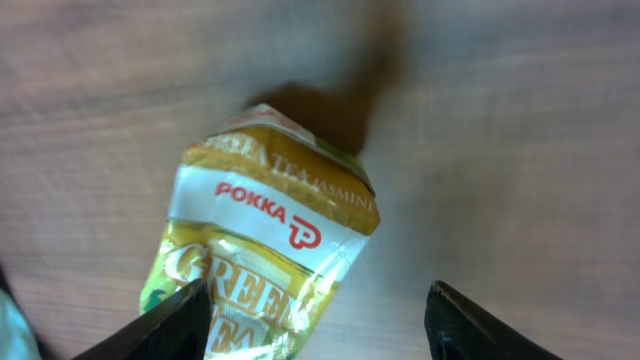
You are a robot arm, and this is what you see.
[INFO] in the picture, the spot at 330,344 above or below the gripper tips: Below.
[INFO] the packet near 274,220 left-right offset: Left 1.1 cm.
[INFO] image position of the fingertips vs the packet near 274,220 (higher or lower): Lower.
